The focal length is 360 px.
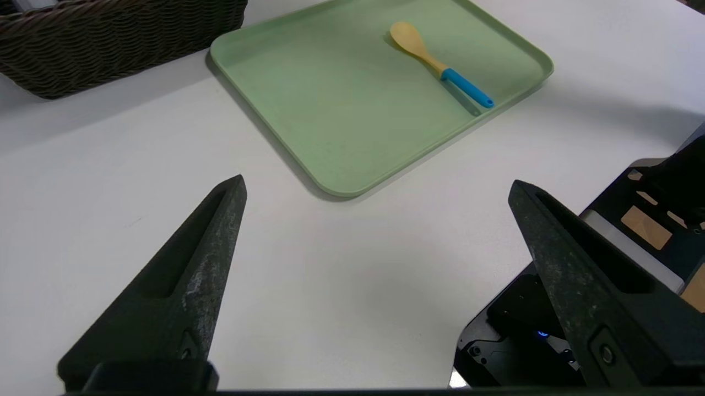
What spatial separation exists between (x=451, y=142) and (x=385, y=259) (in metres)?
0.16

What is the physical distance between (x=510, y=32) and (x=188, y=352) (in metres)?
0.57

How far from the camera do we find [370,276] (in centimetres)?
29.9

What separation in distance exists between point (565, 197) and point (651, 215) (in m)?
0.23

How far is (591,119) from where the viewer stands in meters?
0.44

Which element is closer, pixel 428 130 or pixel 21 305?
pixel 21 305

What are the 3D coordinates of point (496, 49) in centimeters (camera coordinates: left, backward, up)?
(-19.9, -48.6, 20.8)

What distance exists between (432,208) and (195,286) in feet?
0.94

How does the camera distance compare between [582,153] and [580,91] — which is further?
[580,91]

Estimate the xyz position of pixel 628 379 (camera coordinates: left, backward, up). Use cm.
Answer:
(-5.7, -7.2, -3.7)

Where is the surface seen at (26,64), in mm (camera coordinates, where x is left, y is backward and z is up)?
(284, -307, 119)

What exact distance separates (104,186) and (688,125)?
67.1 cm

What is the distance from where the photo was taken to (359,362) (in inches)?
10.38

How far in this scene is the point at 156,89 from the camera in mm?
380

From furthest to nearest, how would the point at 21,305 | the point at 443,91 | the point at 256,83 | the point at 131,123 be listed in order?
the point at 443,91, the point at 256,83, the point at 131,123, the point at 21,305

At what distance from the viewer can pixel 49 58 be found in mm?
312

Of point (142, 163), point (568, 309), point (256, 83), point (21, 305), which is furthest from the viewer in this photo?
point (256, 83)

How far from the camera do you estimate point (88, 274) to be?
0.899 feet

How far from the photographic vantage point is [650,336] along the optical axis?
0.07 meters

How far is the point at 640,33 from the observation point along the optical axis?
21.82 inches

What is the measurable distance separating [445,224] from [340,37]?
0.28m

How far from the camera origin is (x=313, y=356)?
0.26 meters

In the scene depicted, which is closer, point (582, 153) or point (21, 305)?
point (21, 305)
